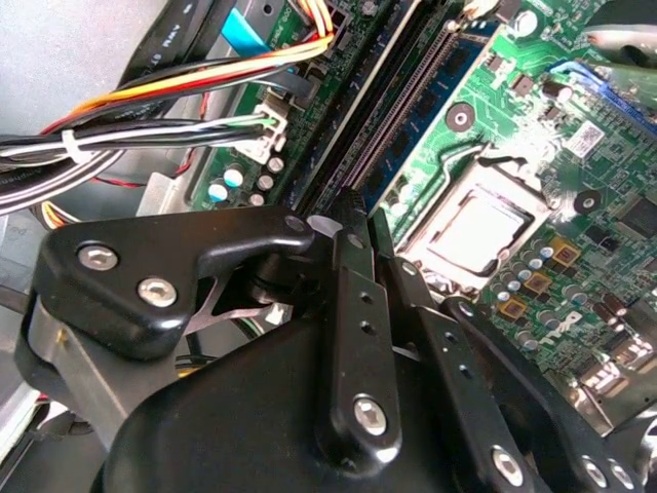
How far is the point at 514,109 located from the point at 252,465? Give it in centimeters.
16.0
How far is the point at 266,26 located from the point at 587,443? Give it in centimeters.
15.7
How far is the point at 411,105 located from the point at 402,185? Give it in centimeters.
3.4
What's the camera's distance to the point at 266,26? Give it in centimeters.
14.7
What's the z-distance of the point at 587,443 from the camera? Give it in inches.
3.4
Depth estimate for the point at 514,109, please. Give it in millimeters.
162
